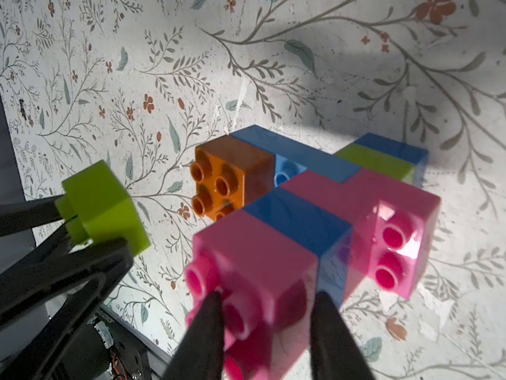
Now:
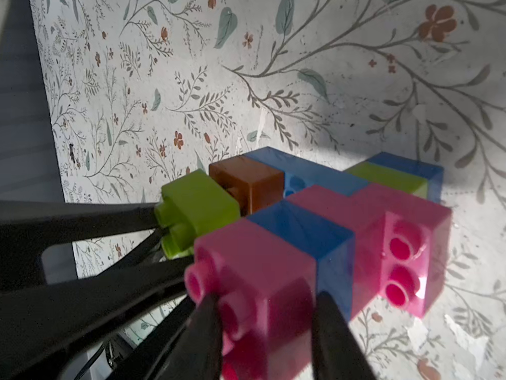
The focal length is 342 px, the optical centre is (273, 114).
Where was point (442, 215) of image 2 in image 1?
[433, 205]
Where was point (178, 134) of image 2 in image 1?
[148, 97]
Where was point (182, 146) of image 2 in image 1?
[153, 110]
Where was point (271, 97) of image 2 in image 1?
[253, 66]
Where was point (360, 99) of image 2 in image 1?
[350, 76]
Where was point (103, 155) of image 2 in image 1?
[60, 114]
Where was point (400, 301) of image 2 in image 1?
[389, 285]
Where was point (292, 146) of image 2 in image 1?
[274, 118]
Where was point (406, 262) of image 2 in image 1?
[398, 250]
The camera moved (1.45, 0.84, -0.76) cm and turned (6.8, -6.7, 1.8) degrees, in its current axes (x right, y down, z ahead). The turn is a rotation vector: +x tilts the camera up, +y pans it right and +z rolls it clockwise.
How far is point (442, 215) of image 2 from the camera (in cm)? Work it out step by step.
Match in image 1: (433, 205)
Lens distortion: small, but non-square pixels can throw off triangulation
Estimated depth: about 11.7 cm
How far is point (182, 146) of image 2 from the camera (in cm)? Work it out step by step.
Match in image 1: (153, 110)
Lens distortion: small
With the camera's turn undone = (153, 110) rotated by (-6.8, 6.7, -1.8) degrees = (196, 153)
Shift in x = 196 - 182 = 14 px
Pixels from centre = 196 - 273 = -77 px
Depth = (focal length * move right - pixels from centre * move ahead) / shift = (342 * 1.45 - (-77) * (-0.76)) / 14 = (495.9 - 58.52) / 14 = 437.38 / 14 = 31.2 cm
